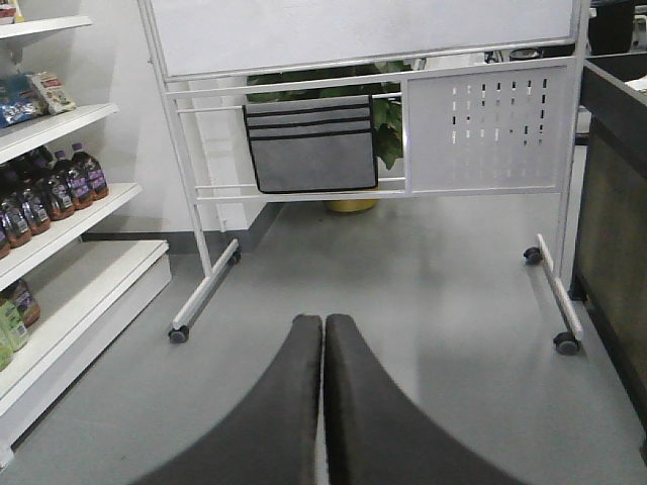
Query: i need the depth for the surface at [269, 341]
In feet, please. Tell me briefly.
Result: In this image, the depth of the surface at [269, 341] is roughly 5.3 feet.
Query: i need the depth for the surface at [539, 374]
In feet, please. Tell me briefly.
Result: In this image, the depth of the surface at [539, 374] is roughly 3.9 feet.
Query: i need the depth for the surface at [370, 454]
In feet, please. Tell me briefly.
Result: In this image, the depth of the surface at [370, 454] is roughly 0.2 feet.
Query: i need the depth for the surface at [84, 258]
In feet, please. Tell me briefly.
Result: In this image, the depth of the surface at [84, 258] is roughly 6.3 feet.
